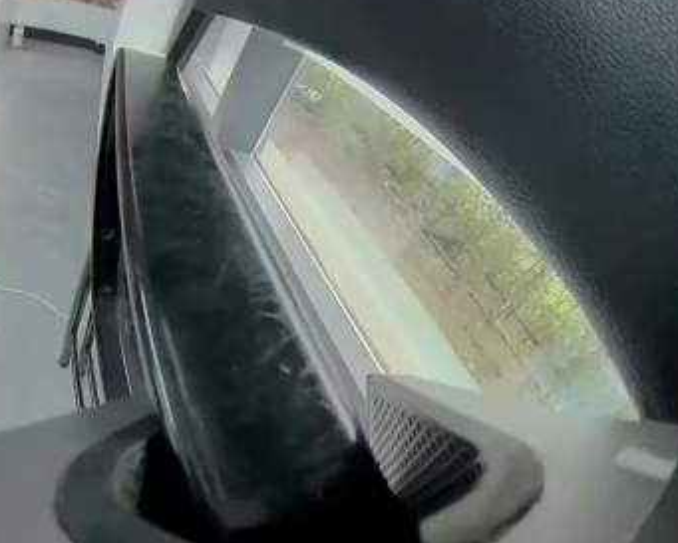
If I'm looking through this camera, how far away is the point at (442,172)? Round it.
18 inches
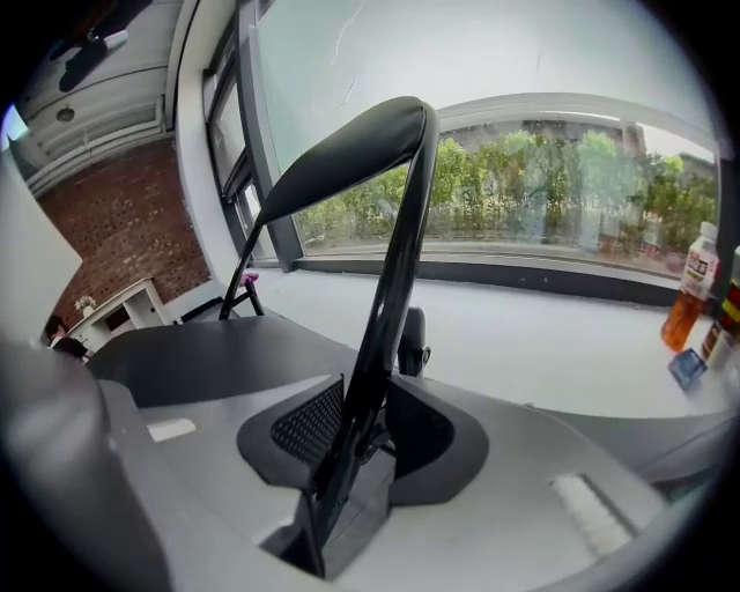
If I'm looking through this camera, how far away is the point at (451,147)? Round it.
14 inches
